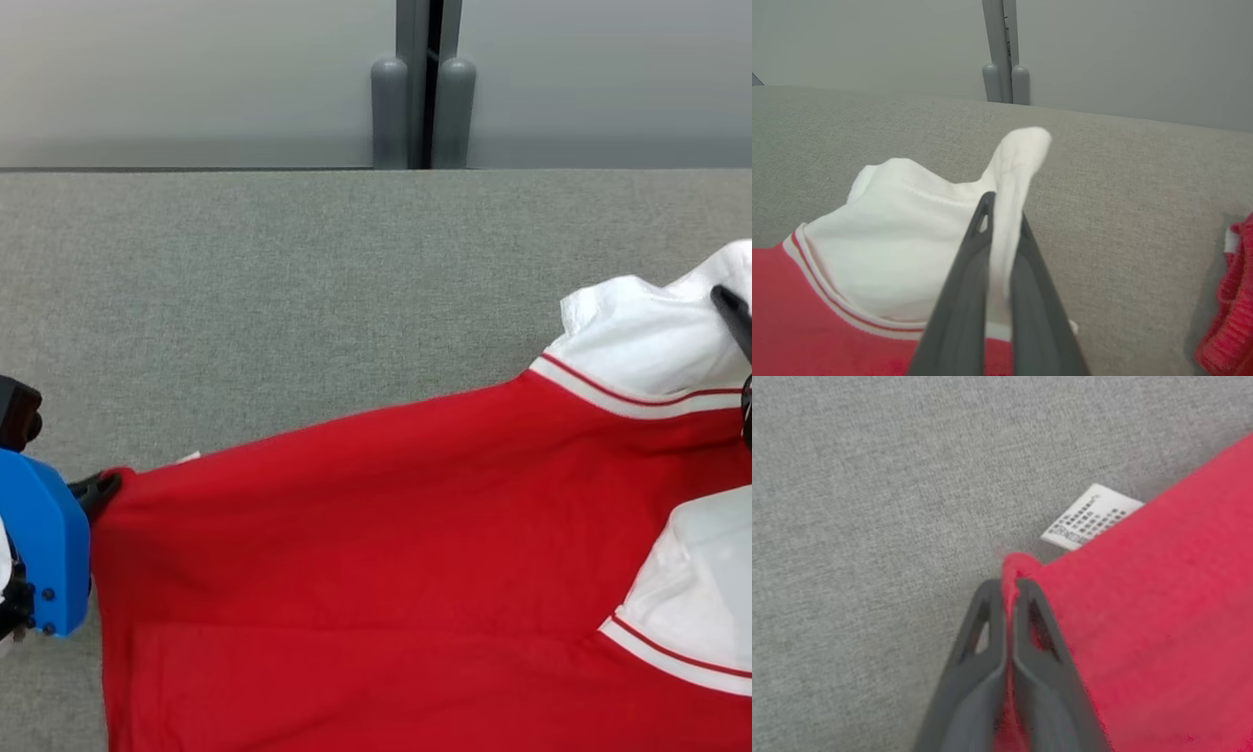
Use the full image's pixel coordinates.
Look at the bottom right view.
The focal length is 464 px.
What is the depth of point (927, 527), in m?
0.169
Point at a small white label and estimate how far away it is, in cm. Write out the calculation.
Position in the image: (1088, 517)
Opposite edges: (1047, 541), (1120, 493)
Apparent size = sqrt((1120 - 1047)**2 + (541 - 493)**2) = 87 px
Physical size ~ 3.4 cm
Distance from the camera = focal length * physical size / apparent size = 464 * 3.4 / 87 = 18.1 cm
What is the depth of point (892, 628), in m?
0.157
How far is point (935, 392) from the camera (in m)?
0.185
